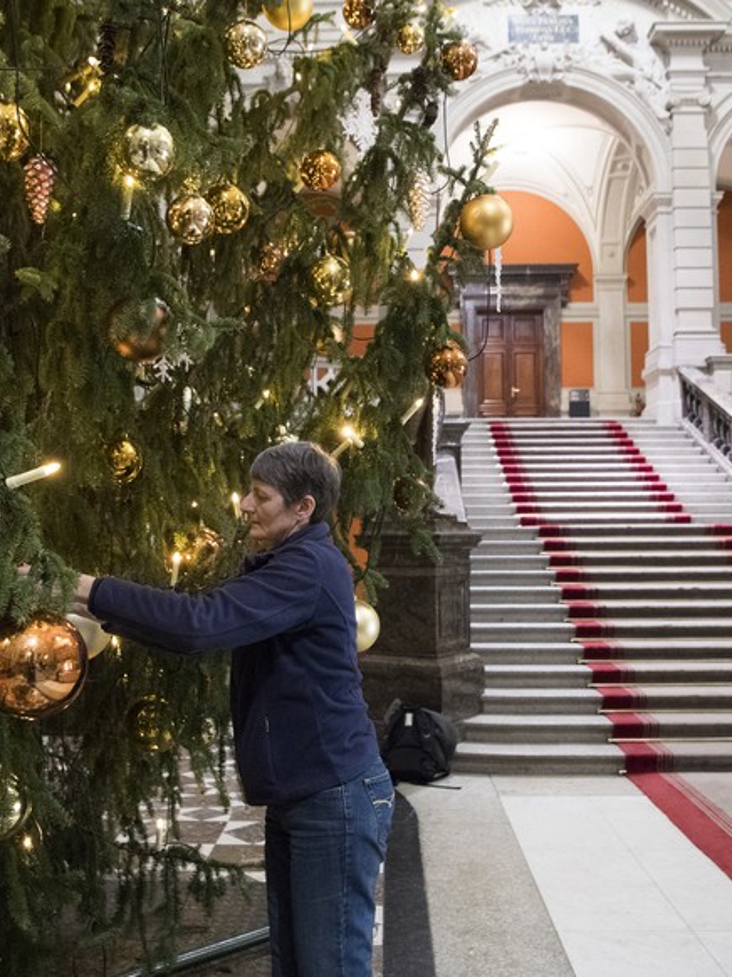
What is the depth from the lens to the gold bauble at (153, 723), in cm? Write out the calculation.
Opposite edges: (152, 695), (152, 751)
Real size across the line of sight: about 14.7 cm
Size in pixels = 751 - 695 = 56 px
Focal length: about 1070 px
Distance = focal length * real size / size in pixels = 1070 * 14.7 / 56 = 280.9 cm
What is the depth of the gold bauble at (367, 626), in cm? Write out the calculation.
Opposite edges: (362, 600), (364, 652)
Real size across the line of sight: about 17.3 cm
Size in pixels = sqrt((364 - 362)^2 + (652 - 600)^2) = 52 px
Distance = focal length * real size / size in pixels = 1070 * 17.3 / 52 = 356.0 cm
